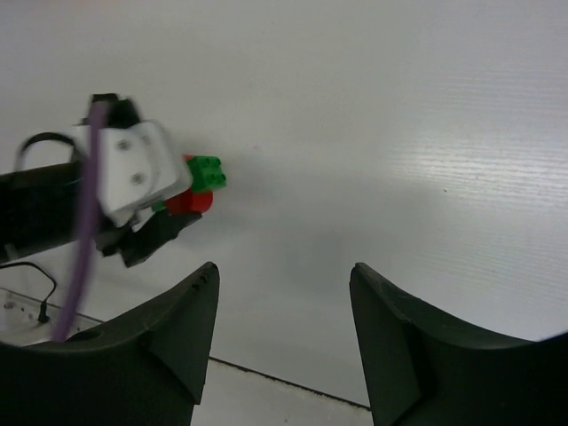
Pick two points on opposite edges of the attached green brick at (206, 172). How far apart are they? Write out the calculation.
Actual span ~ 3.2 cm
Endpoints: (203, 156), (210, 190)
Apparent span = sqrt((210 - 203)**2 + (190 - 156)**2) = 35 px
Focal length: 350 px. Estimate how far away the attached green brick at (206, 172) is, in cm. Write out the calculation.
Distance = focal length * actual span / apparent span = 350 * 3.2 / 35 = 32.0 cm
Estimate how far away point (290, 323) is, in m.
0.393
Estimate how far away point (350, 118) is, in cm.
35.0
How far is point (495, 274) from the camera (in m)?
0.316
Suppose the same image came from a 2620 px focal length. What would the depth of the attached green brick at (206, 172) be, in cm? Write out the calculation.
Distance = focal length * actual span / apparent span = 2620 * 3.2 / 35 = 239.5 cm
